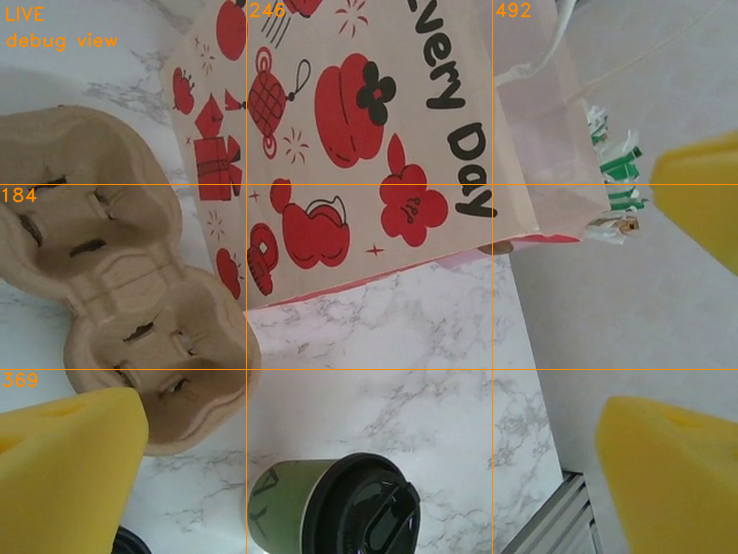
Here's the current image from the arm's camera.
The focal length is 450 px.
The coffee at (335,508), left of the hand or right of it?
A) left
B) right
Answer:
A
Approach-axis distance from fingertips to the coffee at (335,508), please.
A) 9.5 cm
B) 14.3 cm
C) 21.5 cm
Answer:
A
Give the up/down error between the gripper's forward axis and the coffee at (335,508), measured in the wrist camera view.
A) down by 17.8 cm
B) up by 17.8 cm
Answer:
A
